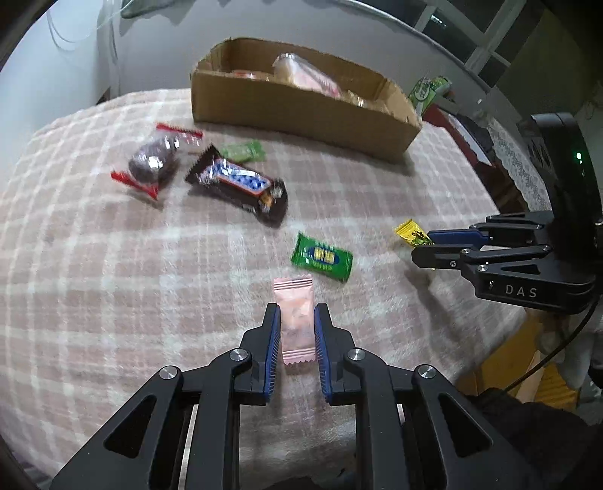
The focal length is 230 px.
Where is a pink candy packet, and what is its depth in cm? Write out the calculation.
Location: (296, 314)
Endpoints: (292, 278), (300, 362)
Span in the image = √((300 - 292)² + (362 - 278)²) = 84 px
Actual span ≈ 4.7 cm
Distance from the camera = focal length × actual span / span in the image = 230 × 4.7 / 84 = 12.9 cm
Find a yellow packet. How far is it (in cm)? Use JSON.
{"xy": [410, 232], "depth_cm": 17.8}
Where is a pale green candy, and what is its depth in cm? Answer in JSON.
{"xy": [243, 150], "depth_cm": 19.8}
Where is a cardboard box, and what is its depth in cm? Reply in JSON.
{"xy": [301, 109], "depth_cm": 19.7}
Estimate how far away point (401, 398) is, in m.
0.06
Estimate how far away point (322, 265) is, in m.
0.16
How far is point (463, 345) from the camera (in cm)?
17.1
